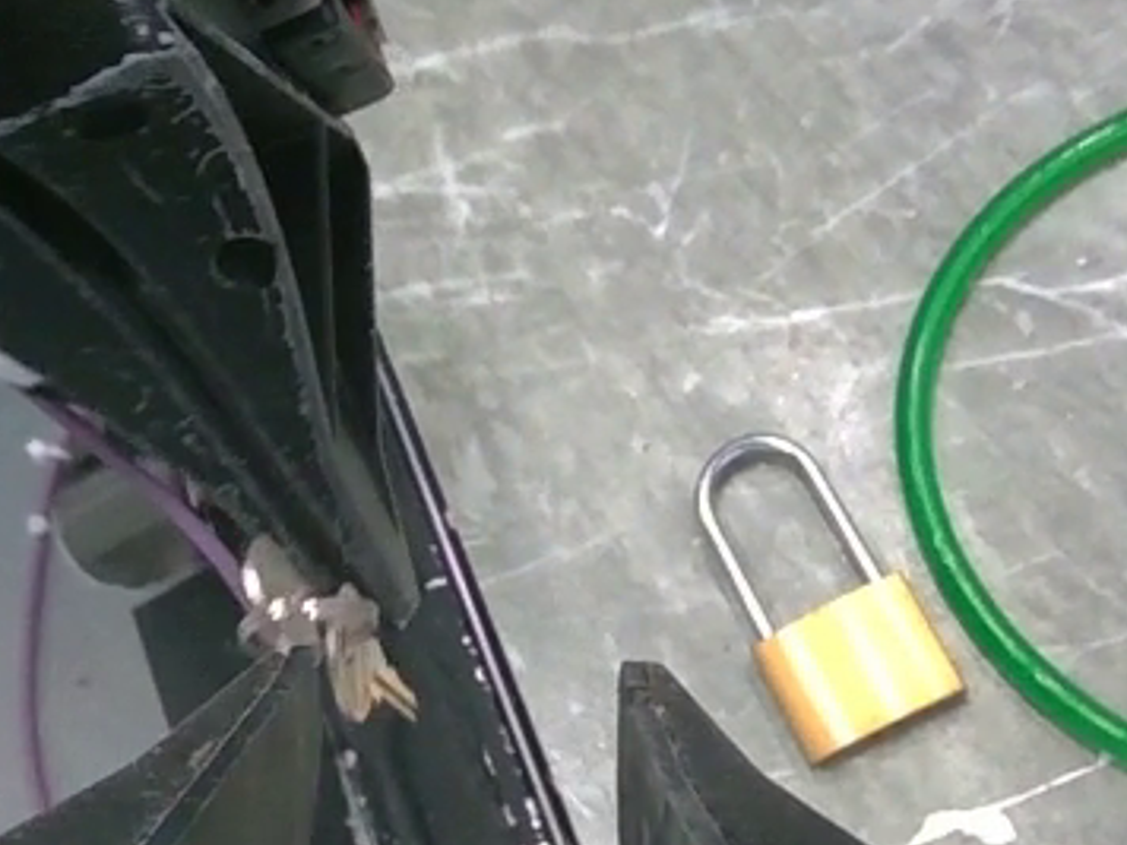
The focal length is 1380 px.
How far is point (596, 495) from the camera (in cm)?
51.1
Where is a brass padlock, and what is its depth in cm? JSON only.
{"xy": [856, 663], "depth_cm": 44.9}
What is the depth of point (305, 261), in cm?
20.6
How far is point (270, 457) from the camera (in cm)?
19.5
